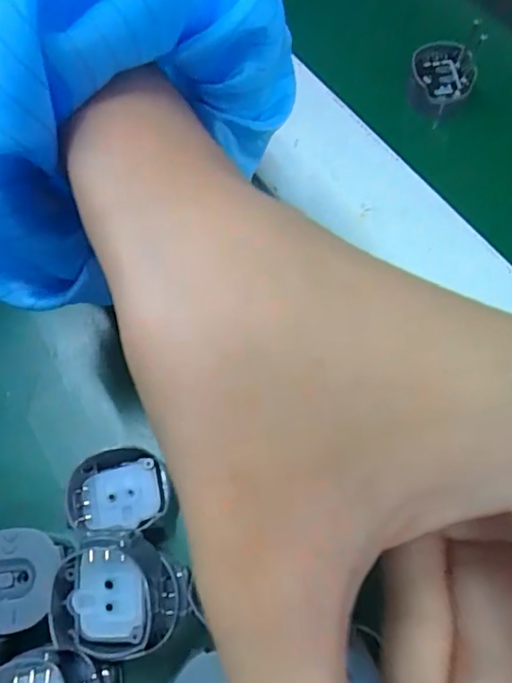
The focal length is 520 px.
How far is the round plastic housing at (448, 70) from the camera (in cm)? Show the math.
Opposite edges: (411, 72), (477, 72)
True size ≈ 2.7 cm
Apparent size = 477 - 411 = 66 px
Depth = focal length · true size / apparent size = 520 · 2.7 / 66 = 21.3 cm
